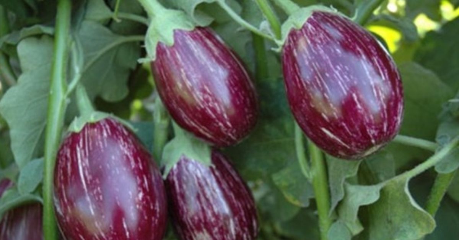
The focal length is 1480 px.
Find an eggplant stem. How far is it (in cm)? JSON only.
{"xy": [438, 192], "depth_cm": 99.1}
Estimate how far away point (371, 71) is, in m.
0.905
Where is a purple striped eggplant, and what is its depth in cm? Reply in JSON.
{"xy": [342, 86], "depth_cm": 90.3}
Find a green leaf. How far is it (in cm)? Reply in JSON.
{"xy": [106, 61], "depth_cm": 114.3}
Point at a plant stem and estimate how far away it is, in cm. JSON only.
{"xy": [160, 128], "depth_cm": 103.9}
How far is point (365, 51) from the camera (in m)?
0.913
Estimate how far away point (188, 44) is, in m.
0.970
